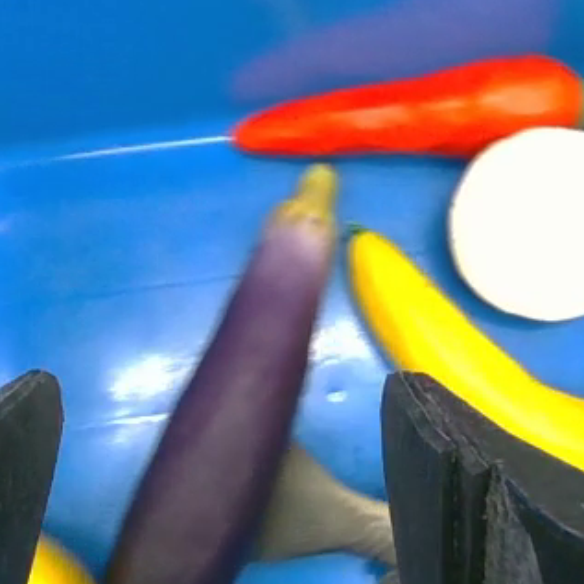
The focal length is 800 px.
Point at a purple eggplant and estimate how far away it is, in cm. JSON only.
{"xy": [227, 417], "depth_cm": 29.3}
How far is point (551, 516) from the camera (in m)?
0.079
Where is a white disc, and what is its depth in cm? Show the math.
Location: (555, 220)
Edges: (529, 319), (576, 130)
Apparent size = √((576 - 529)² + (319 - 130)²) = 195 px
Actual size ≈ 7.5 cm
Depth = focal length × actual size / apparent size = 800 × 7.5 / 195 = 30.8 cm
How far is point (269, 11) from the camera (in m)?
0.280
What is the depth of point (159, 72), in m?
0.308
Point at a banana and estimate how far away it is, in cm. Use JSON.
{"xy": [513, 371], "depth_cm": 30.5}
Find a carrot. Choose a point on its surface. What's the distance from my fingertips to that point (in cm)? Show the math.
Where the fingertips would meet: at (218, 388), depth ≈ 14.9 cm
Carrot: at (420, 111), depth ≈ 32.3 cm
Ahead = object depth - fingertip depth = 32.3 - 14.9 = 17.4 cm
Right of the fingertips ≈ 7.2 cm
Down from the fingertips ≈ -9.2 cm
Total distance = √(ahead² + right² + down²) = √(17.4² + 7.2² + (-9.2)²) = 21.0 cm
